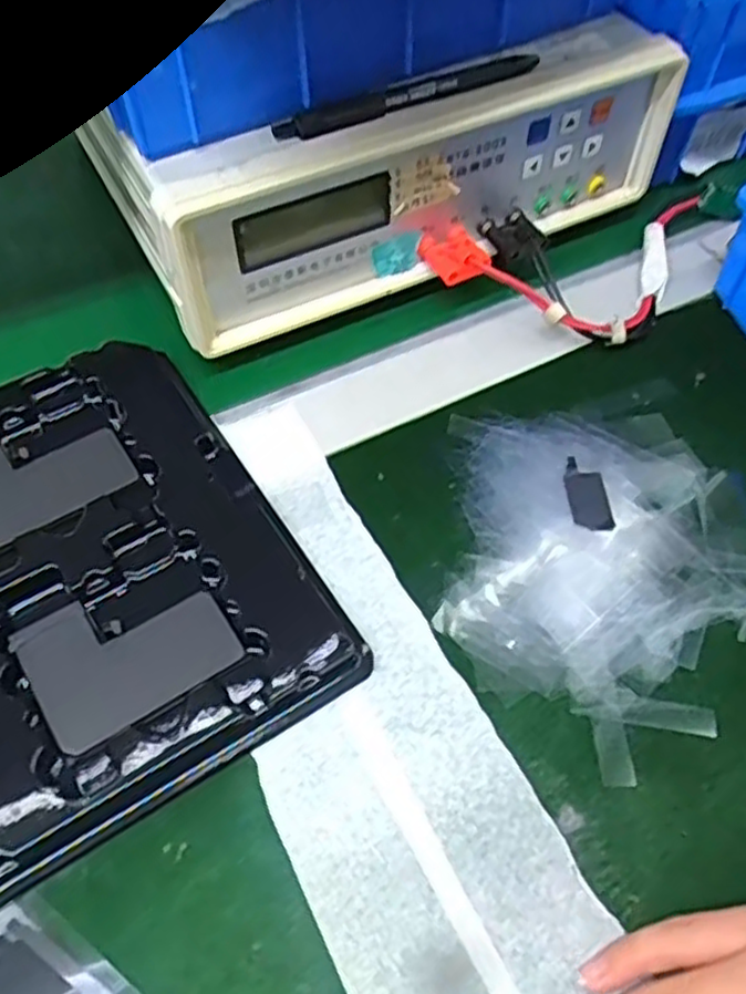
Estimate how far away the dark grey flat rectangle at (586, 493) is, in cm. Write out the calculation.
Edge pixels: (572, 456), (593, 530)
True size across the view ≈ 3.6 cm
Apparent size = √((593 - 572)² + (530 - 456)²) = 77 px
Focal length ≈ 790 px
Depth = focal length × true size / apparent size = 790 × 3.6 / 77 = 36.9 cm
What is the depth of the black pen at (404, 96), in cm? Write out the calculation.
Edge pixels: (272, 135), (539, 57)
True size across the view ≈ 13.0 cm
Apparent size = √((539 - 272)² + (135 - 57)²) = 278 px
Depth = focal length × true size / apparent size = 790 × 13.0 / 278 = 36.9 cm
